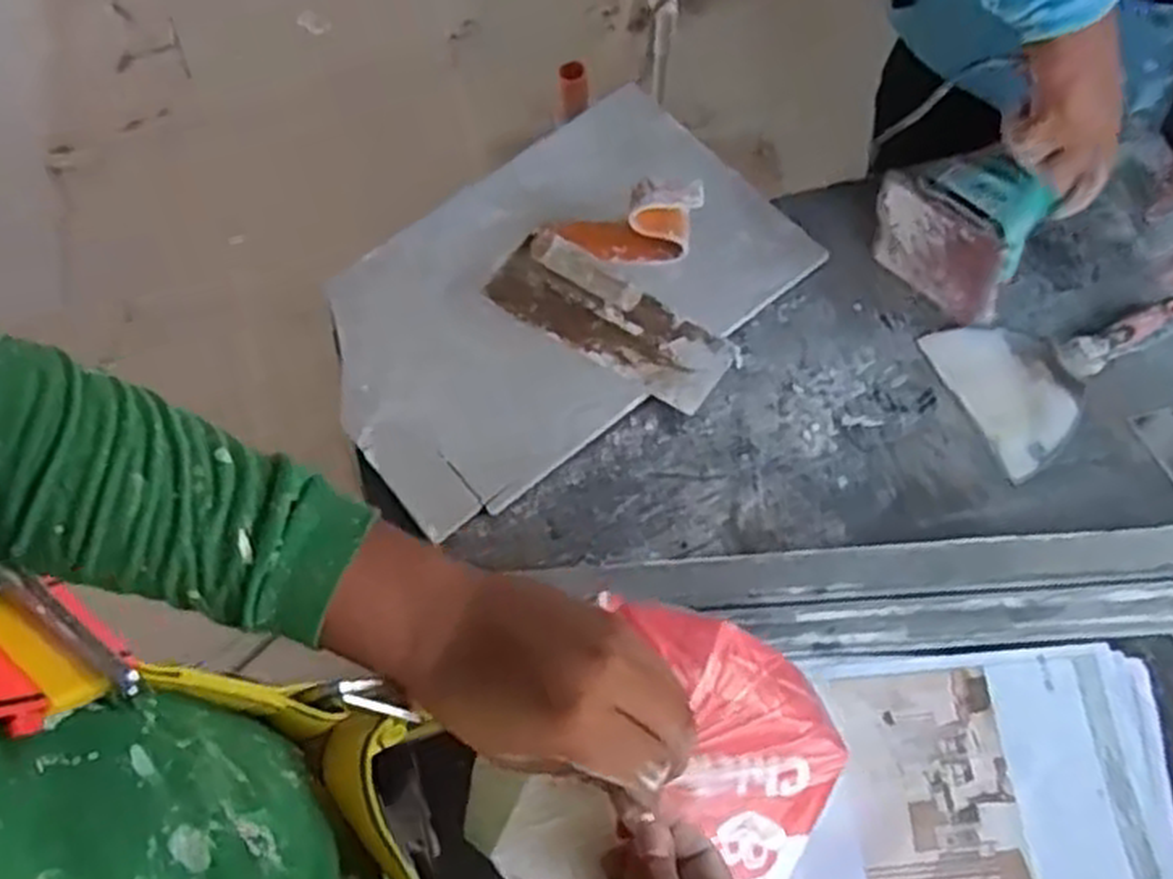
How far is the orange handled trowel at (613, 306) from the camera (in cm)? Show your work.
Endpoints: (485, 285), (735, 361)
Actual size ≈ 21.9 cm
Size in the image = √((735 − 485)² + (361 − 285)²) = 261 px
Focal length ≈ 950 px
Depth = focal length × actual size / size in the image = 950 × 21.9 / 261 = 79.7 cm
